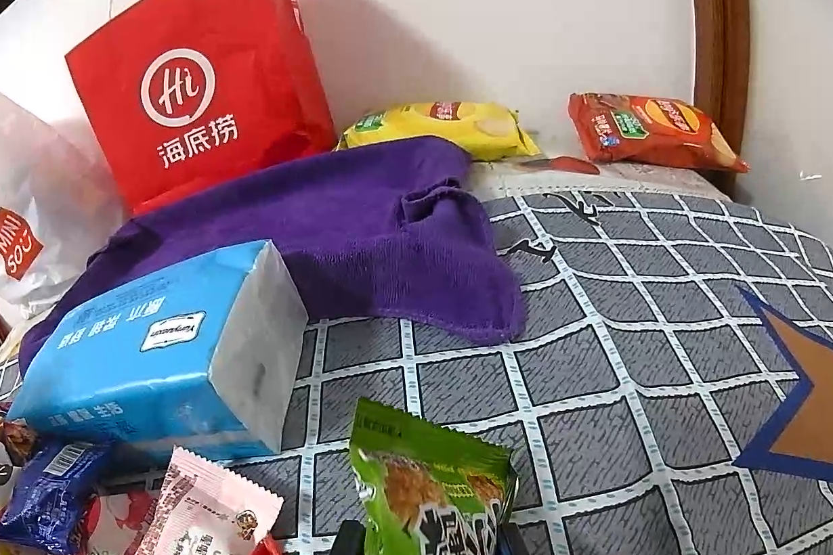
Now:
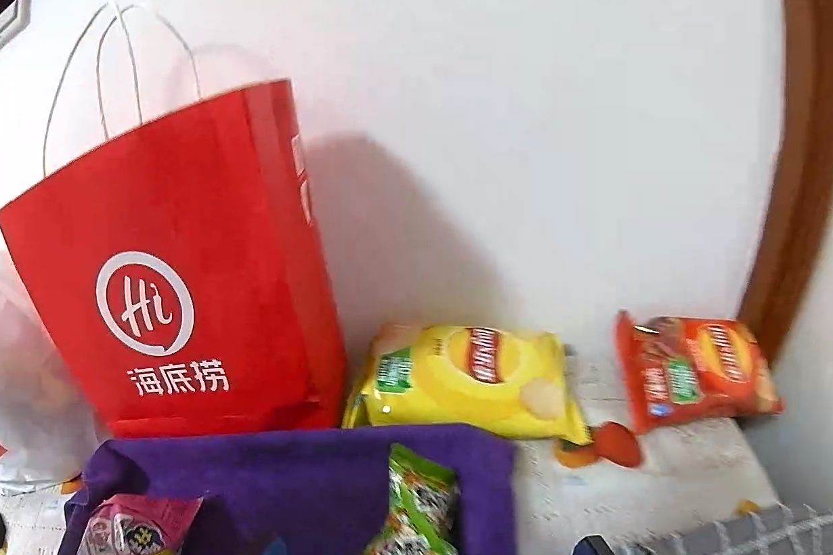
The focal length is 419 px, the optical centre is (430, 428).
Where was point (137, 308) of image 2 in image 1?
[172, 90]
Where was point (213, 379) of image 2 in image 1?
[226, 131]
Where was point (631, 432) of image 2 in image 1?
[586, 162]
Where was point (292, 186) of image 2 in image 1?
[286, 4]
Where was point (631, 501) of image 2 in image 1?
[583, 184]
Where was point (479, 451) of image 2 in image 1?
[435, 144]
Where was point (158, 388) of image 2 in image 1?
[181, 155]
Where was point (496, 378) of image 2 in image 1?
[454, 117]
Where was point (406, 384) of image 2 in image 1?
[379, 124]
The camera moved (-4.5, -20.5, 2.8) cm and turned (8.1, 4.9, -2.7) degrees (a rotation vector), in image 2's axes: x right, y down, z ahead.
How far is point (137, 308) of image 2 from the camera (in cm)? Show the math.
In image 1: (172, 90)
Lens distortion: too large to triangulate
Depth by eye ≈ 22.2 cm
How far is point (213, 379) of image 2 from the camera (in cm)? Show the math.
In image 1: (226, 131)
Lens distortion: too large to triangulate
Depth by eye ≈ 26.9 cm
